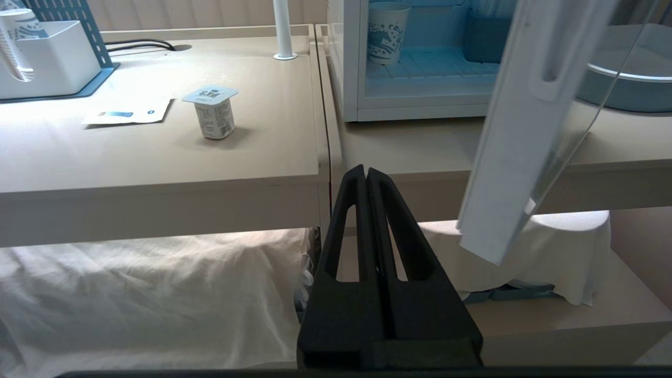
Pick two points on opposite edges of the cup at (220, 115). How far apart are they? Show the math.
True size ~ 7.8 cm
Opposite edges: (204, 86), (231, 133)
Apparent size = sqrt((231 - 204)**2 + (133 - 86)**2) = 54 px
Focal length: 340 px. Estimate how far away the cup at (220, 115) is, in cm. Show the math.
Distance from the camera = focal length * true size / apparent size = 340 * 7.8 / 54 = 49.1 cm
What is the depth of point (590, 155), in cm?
48.7
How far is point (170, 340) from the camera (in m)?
0.775
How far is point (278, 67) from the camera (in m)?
0.771
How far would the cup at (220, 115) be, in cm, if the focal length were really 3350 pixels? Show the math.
Distance from the camera = focal length * true size / apparent size = 3350 * 7.8 / 54 = 483.9 cm
